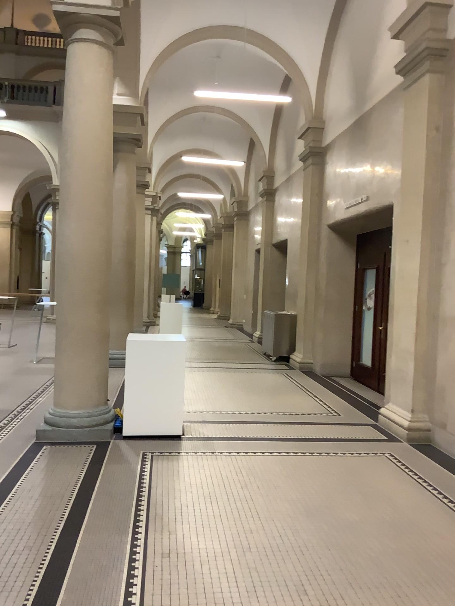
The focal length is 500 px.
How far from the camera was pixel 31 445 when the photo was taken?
4605 mm

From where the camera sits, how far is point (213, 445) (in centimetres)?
484

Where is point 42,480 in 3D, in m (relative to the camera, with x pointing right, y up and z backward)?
(-1.41, -1.42, -3.88)

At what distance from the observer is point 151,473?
13.4 feet

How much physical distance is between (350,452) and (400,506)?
3.78 ft

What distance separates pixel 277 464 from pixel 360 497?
0.84 m

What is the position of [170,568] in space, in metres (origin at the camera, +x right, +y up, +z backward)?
(-0.31, -1.51, -2.80)

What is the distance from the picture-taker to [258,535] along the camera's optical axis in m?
3.20

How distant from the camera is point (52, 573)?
2697 mm

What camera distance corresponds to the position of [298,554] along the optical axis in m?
3.00

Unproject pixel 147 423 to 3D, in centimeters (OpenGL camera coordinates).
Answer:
(-76, -122, -482)

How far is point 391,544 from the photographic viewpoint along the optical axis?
316 centimetres

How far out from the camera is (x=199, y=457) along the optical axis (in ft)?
14.9

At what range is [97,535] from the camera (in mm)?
3107
